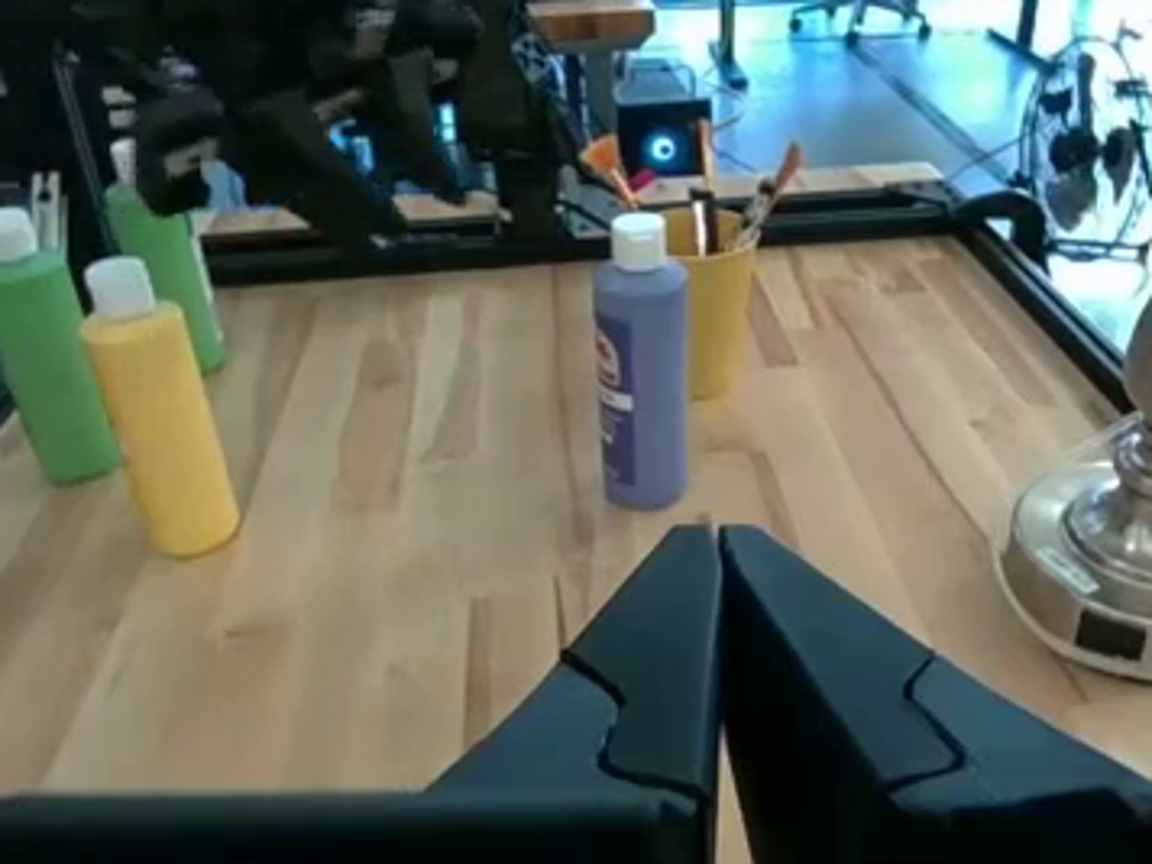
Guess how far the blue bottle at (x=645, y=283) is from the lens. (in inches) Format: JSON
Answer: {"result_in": 20.7}
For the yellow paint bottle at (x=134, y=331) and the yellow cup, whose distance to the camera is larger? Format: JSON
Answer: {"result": "yellow cup"}
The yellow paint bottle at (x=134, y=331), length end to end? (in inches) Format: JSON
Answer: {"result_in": 6.4}
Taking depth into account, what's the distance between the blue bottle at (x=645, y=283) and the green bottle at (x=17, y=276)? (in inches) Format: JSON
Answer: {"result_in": 13.4}
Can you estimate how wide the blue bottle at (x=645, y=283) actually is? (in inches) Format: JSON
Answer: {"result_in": 1.8}
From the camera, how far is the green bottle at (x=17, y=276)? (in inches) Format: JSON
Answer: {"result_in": 22.2}
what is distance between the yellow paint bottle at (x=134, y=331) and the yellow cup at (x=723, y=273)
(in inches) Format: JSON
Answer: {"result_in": 12.9}
